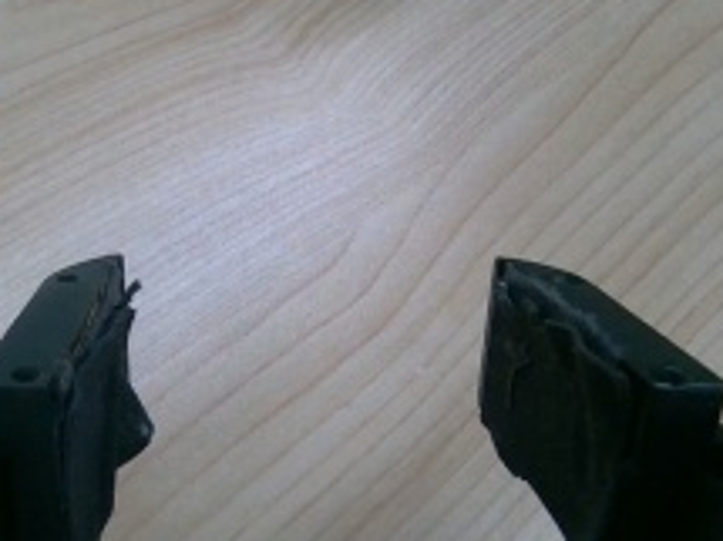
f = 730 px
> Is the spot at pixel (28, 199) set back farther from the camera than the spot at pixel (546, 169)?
No.
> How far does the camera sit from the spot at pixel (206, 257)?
It's 16.4 cm away.
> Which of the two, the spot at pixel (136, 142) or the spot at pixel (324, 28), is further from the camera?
That would be the spot at pixel (324, 28).
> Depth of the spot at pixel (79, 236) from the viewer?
15.5 cm.
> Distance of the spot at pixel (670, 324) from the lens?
Maybe 20.2 cm.
